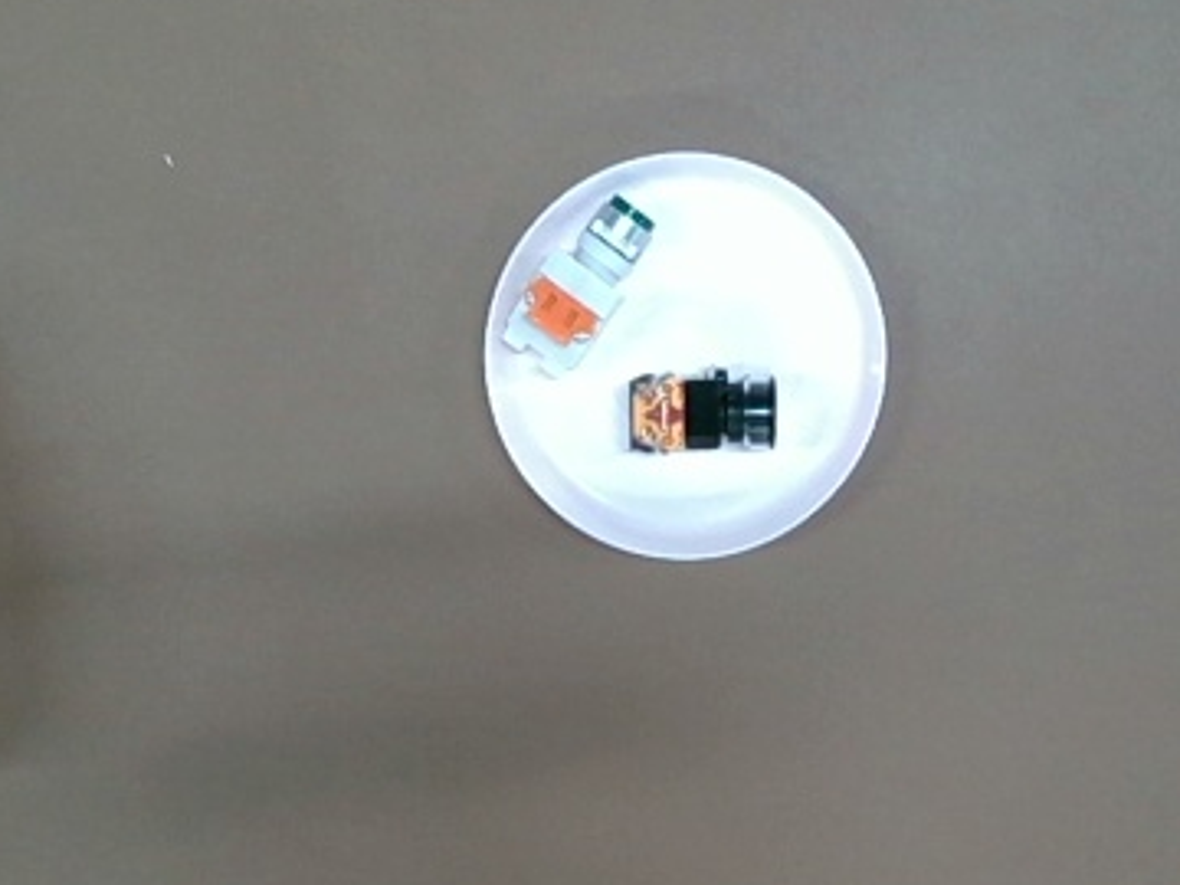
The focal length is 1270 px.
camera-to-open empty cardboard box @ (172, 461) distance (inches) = not in the image
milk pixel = milk not found
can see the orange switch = true
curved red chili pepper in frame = false
